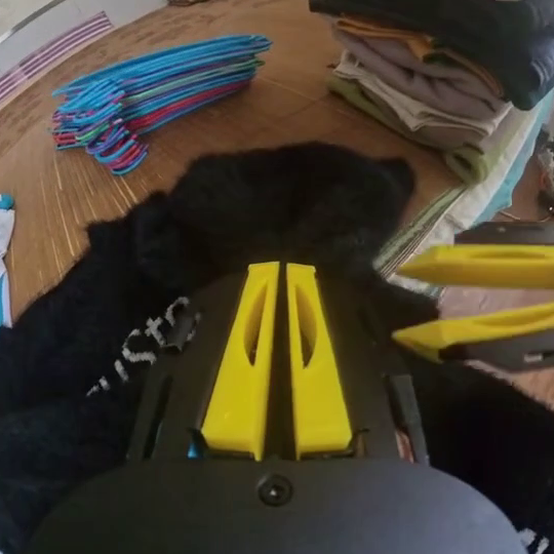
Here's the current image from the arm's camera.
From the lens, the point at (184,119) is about 494 millimeters away.
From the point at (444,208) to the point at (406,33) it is 231 millimeters.
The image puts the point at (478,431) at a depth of 175 millimeters.
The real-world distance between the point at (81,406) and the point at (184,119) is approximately 505 millimeters.
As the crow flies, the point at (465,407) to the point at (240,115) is 531 millimeters.
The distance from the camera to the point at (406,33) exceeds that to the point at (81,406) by 38 millimeters.
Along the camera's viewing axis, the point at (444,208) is 321 millimeters out.
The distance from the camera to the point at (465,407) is 190 millimeters.
